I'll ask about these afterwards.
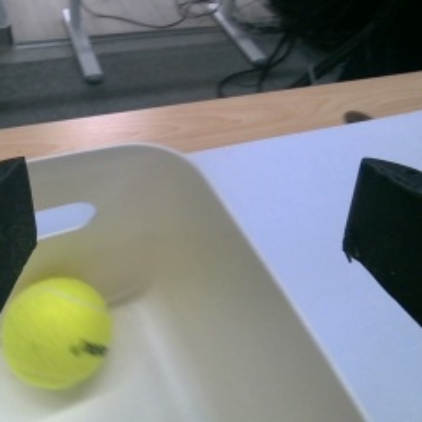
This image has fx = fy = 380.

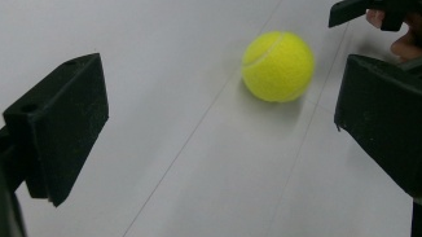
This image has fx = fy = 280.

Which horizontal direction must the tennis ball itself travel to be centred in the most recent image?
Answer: left
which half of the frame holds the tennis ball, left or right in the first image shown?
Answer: left
